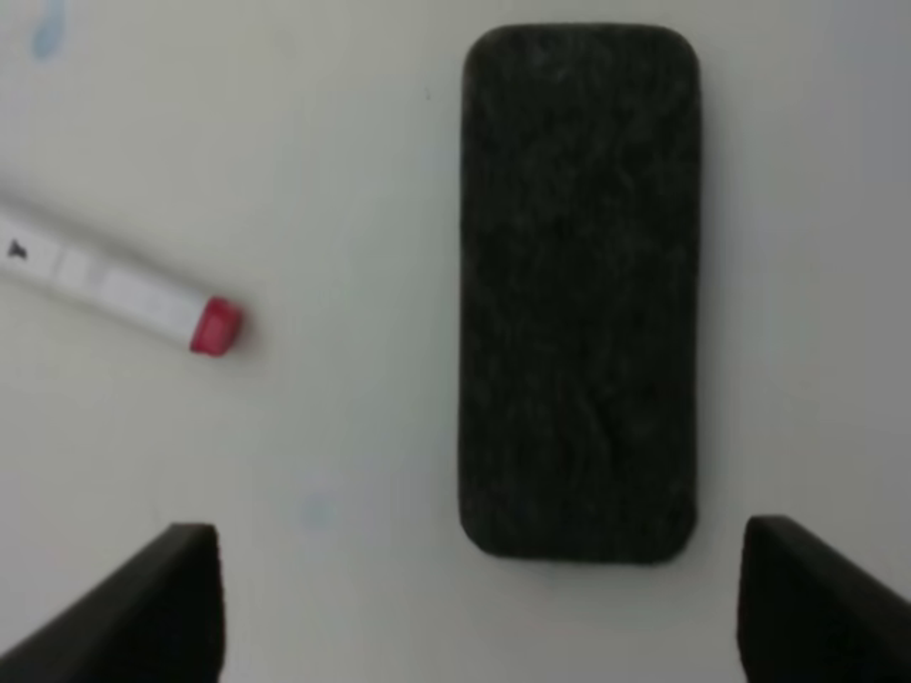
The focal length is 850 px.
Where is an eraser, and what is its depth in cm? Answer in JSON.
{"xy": [581, 290], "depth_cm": 18.3}
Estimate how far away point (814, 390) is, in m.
0.193
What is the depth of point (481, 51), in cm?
18.0
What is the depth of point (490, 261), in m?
0.183
